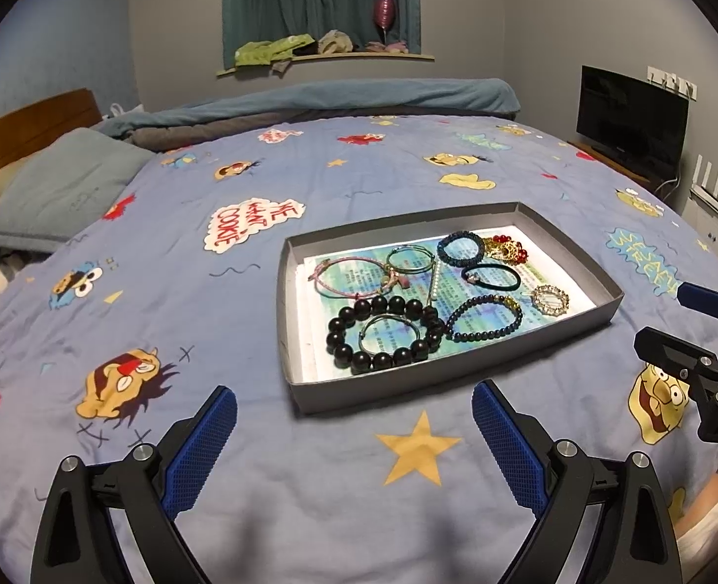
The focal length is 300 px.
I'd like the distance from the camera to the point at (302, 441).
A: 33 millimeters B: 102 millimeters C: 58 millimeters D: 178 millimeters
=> D
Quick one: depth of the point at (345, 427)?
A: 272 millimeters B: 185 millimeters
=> B
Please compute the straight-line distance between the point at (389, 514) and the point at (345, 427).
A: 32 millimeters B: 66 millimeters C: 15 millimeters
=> B
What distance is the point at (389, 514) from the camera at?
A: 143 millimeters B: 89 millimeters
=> A
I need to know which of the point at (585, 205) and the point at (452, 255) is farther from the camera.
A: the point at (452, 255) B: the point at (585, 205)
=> B
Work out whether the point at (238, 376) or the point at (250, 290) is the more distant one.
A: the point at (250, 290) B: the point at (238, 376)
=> A
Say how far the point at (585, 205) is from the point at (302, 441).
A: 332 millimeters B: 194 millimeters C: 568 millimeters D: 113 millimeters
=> C
